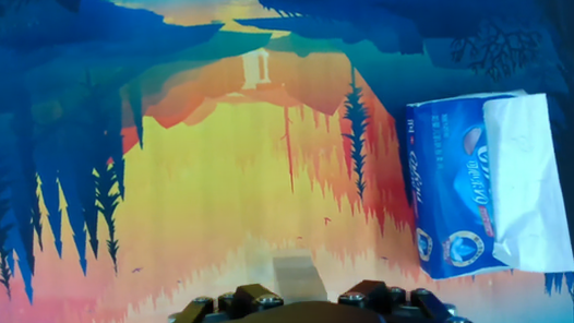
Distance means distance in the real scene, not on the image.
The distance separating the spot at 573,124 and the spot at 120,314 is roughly 42 centimetres.
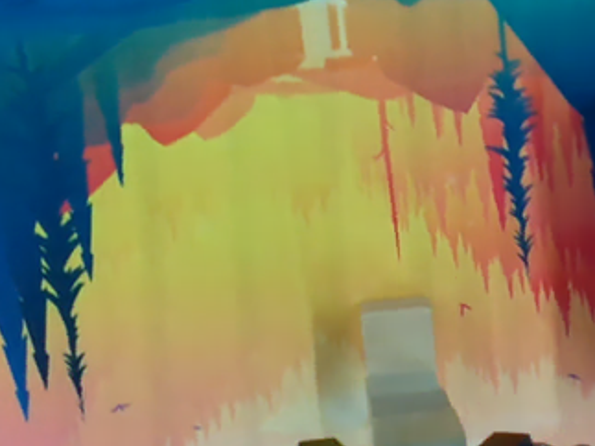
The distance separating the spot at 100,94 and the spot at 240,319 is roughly 11 centimetres.
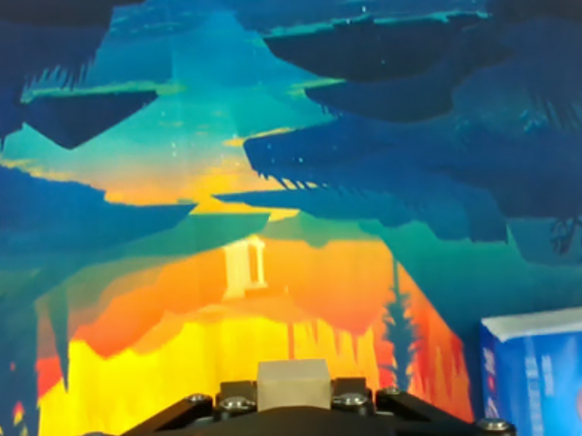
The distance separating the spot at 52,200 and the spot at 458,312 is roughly 22 centimetres.
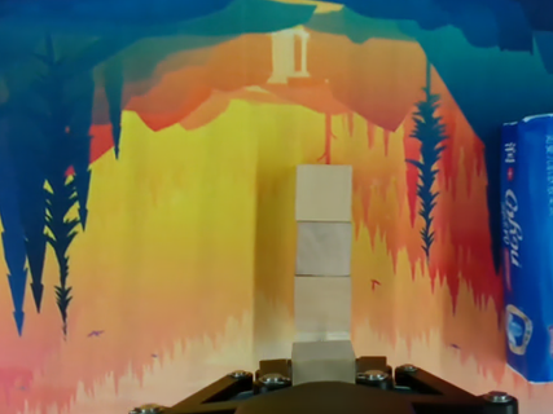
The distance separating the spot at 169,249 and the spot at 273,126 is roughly 9 centimetres.
